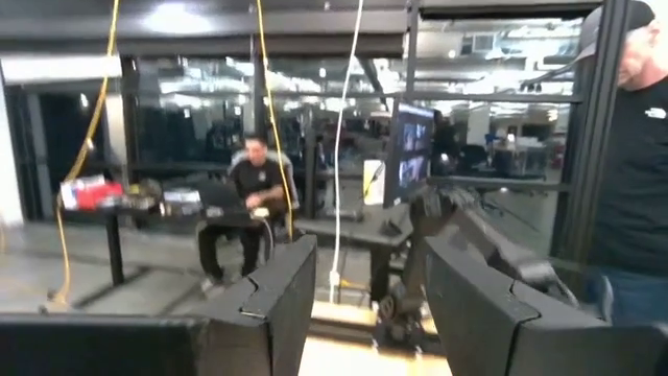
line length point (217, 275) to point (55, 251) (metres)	1.91
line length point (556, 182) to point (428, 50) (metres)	1.76
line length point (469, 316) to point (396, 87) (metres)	3.42
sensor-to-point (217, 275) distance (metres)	2.75
